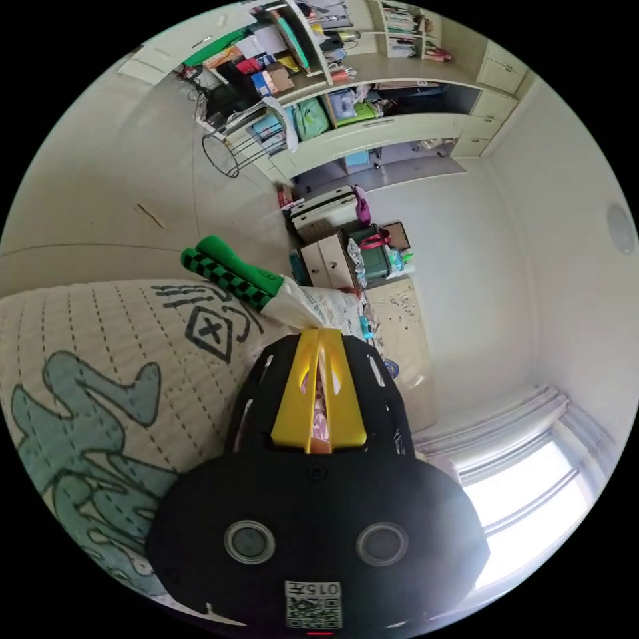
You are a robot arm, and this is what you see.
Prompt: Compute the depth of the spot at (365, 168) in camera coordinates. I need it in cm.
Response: 246.4 cm.

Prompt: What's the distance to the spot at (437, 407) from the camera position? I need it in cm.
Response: 293.0 cm.

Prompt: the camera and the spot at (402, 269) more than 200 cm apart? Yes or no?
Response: Yes.

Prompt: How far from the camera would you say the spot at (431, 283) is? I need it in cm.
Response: 260.3 cm.

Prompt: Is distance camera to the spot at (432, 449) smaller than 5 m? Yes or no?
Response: Yes.

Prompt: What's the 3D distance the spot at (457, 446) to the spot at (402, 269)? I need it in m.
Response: 2.911 m.

